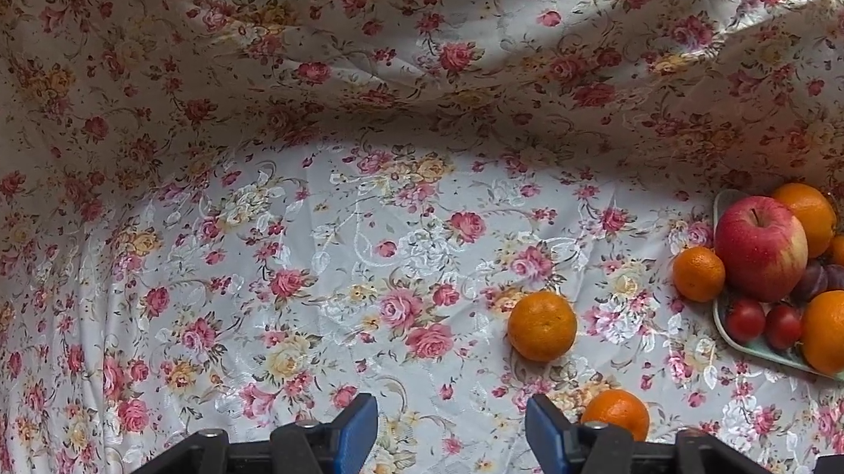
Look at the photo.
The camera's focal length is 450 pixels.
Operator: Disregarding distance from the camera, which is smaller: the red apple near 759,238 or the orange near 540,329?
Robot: orange
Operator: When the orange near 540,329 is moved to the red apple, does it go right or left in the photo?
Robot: right
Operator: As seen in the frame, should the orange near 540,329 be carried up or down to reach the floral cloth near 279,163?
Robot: up
